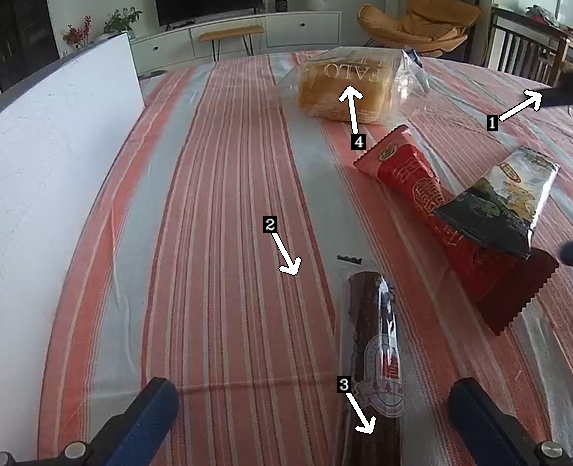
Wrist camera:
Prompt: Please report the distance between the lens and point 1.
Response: 10.7 cm.

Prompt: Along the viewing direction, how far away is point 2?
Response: 14.5 cm.

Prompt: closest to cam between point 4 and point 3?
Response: Point 3.

